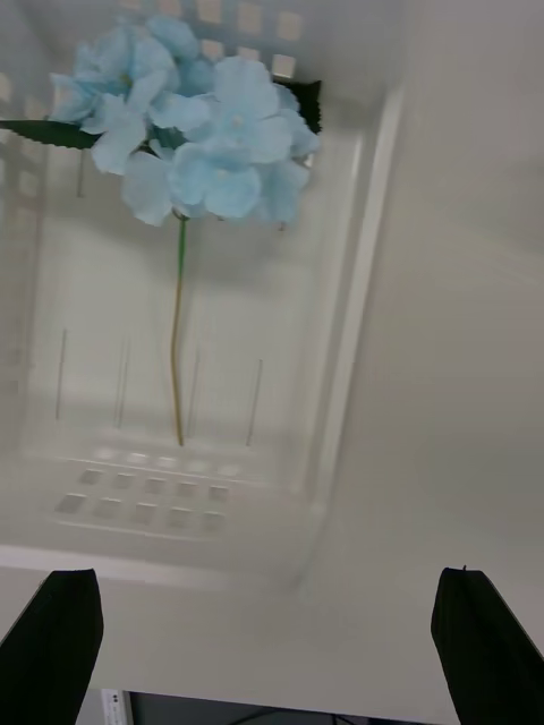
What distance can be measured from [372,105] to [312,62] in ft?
0.19

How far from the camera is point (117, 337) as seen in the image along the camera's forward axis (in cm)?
35.6

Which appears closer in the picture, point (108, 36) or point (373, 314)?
point (108, 36)

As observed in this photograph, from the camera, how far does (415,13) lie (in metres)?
0.34

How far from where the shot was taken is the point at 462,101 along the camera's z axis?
349 mm

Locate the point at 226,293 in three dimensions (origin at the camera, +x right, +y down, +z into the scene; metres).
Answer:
(-0.035, -0.055, 0.355)

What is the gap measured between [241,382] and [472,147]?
0.871ft

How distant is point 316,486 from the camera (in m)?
0.35

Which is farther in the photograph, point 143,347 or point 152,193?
point 143,347

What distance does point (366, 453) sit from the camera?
388 millimetres

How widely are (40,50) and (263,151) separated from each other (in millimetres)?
191

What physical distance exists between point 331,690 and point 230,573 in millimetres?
254

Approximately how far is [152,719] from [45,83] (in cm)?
55.4

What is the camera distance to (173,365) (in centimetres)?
36.1

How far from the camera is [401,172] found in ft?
1.17

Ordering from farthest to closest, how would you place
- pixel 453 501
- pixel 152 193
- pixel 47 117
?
pixel 453 501
pixel 47 117
pixel 152 193

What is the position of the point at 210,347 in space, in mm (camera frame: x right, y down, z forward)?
(-48, -13, 360)

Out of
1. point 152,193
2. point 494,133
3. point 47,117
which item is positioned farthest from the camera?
point 494,133

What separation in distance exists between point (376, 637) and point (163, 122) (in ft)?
1.50

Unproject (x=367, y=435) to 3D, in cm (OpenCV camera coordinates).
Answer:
(8.5, 6.3, 38.6)

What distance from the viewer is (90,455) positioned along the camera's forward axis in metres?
0.37

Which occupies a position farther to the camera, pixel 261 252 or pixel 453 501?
pixel 453 501

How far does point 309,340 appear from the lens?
0.36 metres
